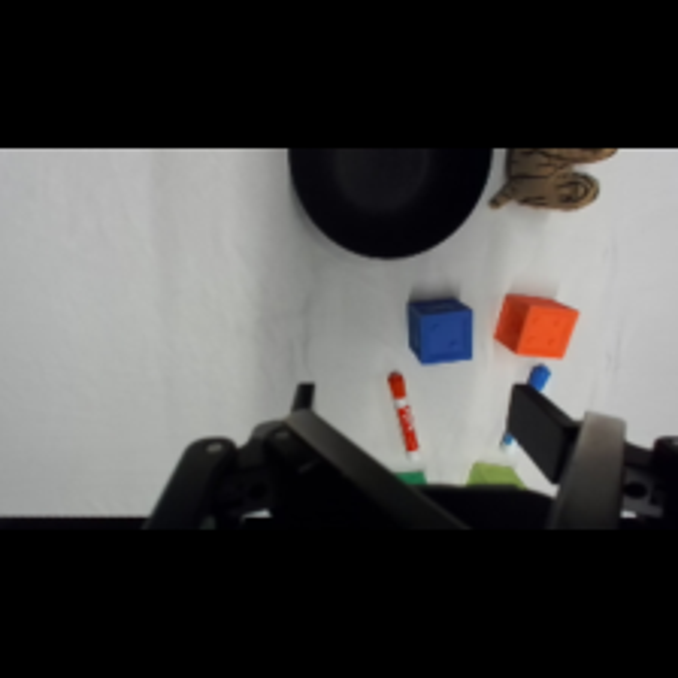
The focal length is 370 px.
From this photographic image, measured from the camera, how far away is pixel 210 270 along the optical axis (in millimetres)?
390

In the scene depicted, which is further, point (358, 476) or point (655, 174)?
point (655, 174)

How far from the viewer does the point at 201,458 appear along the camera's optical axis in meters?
0.095

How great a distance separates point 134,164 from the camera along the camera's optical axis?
351mm

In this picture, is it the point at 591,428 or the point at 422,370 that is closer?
the point at 591,428

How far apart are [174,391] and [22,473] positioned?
0.228m

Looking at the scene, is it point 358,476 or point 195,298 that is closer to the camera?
point 358,476

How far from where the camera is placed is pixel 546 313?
1.221 ft

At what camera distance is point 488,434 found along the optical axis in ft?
1.623

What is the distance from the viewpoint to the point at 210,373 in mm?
432

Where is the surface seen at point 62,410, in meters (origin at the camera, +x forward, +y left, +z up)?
(0.434, 0.330, -0.079)

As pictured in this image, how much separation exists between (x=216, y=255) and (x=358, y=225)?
152mm

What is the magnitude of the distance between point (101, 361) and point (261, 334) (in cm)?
18.5

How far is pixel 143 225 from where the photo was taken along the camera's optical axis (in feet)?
1.216

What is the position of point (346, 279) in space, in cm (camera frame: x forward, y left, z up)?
(40.4, -0.7, 7.0)

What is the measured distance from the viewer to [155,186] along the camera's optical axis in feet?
1.177

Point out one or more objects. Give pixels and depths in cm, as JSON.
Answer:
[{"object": "blue pen", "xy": [537, 376], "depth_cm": 45.0}, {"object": "red pen", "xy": [404, 413], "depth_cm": 45.4}]

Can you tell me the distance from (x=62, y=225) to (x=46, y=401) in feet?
0.678
